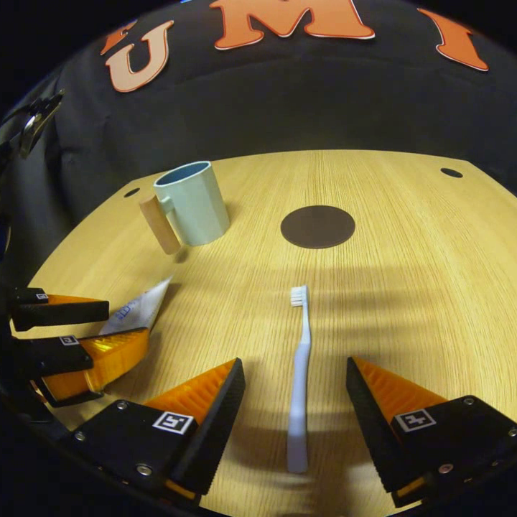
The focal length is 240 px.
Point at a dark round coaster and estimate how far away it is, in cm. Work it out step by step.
Location: (316, 227)
Endpoints: (281, 227), (354, 227)
Size in the image = 354 - 281 = 73 px
True size ≈ 8.7 cm
Distance from the camera = focal length · true size / size in the image = 240 · 8.7 / 73 = 28.6 cm
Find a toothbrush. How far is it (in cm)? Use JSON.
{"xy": [297, 451], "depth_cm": 11.2}
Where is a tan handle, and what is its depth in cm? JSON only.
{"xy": [154, 214], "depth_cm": 19.8}
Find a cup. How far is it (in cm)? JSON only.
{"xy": [185, 207], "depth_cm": 23.7}
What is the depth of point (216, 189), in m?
0.25
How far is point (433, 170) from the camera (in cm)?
37.0
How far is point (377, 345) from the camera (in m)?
0.16
